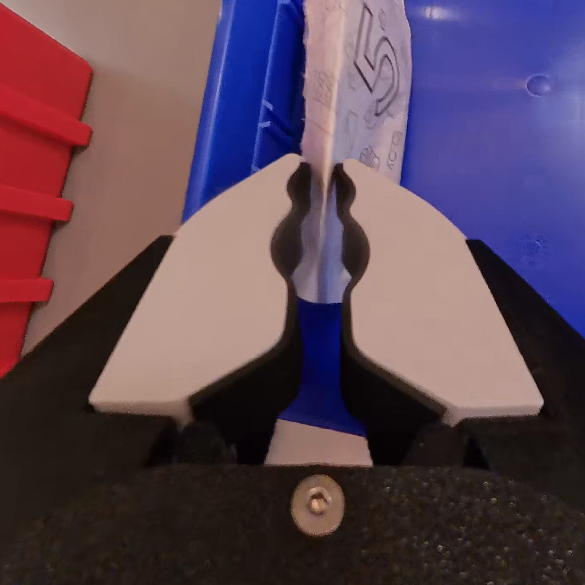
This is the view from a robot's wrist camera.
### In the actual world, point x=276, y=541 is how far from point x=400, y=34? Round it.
16 cm.

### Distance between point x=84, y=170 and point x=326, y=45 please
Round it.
12 cm.

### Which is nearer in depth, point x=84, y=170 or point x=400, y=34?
Point x=400, y=34.

